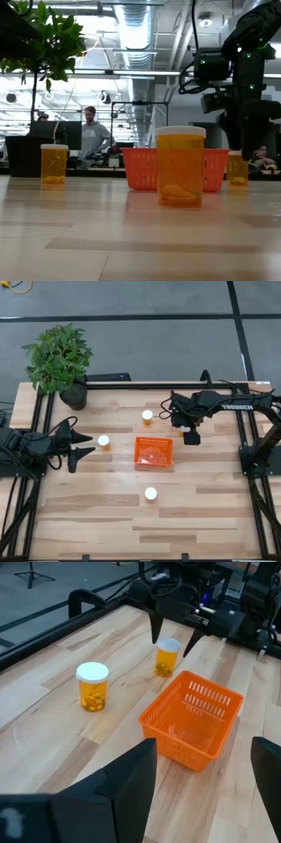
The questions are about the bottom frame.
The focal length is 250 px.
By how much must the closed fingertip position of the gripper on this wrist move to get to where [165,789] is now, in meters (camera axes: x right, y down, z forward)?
(0.005, 0.092, 0.217)

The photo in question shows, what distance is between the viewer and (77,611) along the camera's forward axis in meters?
0.69

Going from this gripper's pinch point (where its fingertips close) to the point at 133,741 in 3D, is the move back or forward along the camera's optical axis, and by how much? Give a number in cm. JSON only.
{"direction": "forward", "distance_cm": 27.2}

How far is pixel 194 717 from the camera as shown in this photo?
42.7 cm

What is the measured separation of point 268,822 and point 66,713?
1.057ft

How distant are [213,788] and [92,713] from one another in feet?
0.70

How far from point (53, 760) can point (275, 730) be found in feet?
1.19

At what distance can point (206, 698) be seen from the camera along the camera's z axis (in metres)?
0.43

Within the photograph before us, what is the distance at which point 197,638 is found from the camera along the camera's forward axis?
439 mm

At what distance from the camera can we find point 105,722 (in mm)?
401

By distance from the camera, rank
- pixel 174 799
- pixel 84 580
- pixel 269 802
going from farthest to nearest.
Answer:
pixel 84 580 → pixel 174 799 → pixel 269 802

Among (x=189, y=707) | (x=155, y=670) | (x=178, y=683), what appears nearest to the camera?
(x=178, y=683)

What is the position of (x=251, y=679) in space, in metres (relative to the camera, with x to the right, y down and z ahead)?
(0.249, -0.052, 0.539)

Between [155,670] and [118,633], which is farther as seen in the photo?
[118,633]

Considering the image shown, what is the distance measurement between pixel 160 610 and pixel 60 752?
9.72 inches

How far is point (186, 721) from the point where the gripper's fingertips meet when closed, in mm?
316

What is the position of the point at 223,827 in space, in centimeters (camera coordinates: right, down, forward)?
(9.9, 15.1, 28.9)

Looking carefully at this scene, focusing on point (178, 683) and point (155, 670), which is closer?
point (178, 683)

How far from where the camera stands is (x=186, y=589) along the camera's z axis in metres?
0.37

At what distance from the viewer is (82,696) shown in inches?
15.90

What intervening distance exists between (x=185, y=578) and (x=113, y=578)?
3317 millimetres

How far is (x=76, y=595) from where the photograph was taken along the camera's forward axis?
664 mm

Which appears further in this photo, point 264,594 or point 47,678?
point 264,594

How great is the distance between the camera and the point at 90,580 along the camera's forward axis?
10.560ft

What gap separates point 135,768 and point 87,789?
0.02 metres

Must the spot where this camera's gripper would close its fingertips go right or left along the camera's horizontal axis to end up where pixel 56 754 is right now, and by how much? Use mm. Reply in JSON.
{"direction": "left", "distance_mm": 135}

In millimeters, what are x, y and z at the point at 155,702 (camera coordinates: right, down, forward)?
(21, 0, 353)
